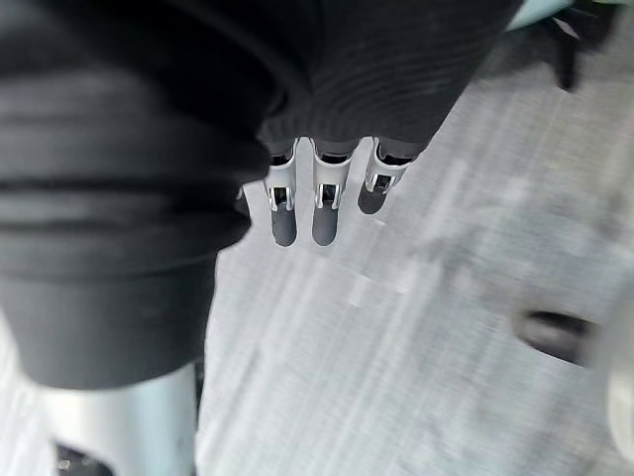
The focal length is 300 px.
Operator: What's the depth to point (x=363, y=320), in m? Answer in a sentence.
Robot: Relative to the camera, point (x=363, y=320) sits at a depth of 0.609 m.
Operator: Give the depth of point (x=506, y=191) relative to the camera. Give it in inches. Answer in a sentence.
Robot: From where the picture was taken, point (x=506, y=191) is about 20.1 in away.
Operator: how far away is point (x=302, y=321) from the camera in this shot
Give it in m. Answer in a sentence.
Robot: Relative to the camera, point (x=302, y=321) sits at a depth of 0.682 m.
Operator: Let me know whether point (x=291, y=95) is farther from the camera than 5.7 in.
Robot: No
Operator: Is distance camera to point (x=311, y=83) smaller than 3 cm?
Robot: No
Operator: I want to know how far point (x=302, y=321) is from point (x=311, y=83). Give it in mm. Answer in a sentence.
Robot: From point (x=302, y=321) to point (x=311, y=83) it is 650 mm.
